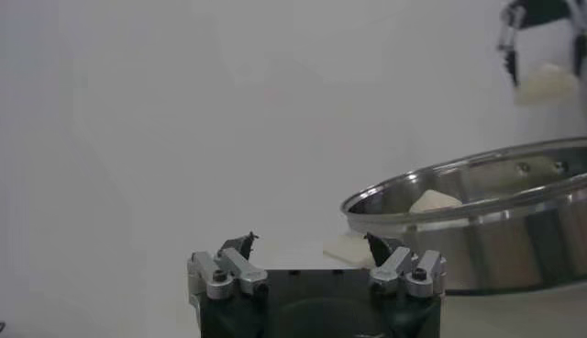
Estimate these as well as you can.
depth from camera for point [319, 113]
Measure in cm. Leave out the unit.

65

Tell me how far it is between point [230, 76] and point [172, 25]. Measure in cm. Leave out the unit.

14

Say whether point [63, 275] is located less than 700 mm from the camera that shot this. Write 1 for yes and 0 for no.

1

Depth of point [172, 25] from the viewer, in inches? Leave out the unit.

23

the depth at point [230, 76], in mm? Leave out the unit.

603

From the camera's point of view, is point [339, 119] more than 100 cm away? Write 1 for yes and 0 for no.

0

